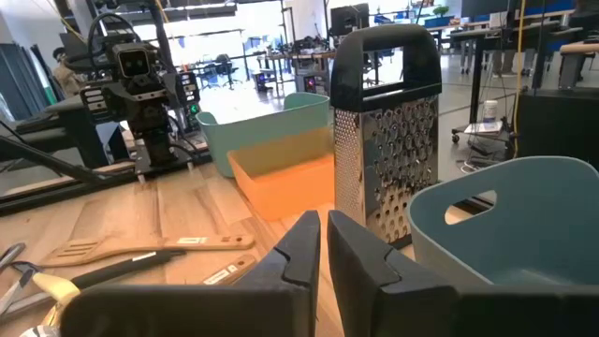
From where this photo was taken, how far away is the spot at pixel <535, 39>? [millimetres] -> The depth is 2184 mm.
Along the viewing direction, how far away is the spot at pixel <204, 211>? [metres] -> It's roughly 0.51 m from the lens.
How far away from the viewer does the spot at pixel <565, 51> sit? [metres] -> Roughly 1.99 m from the viewpoint.
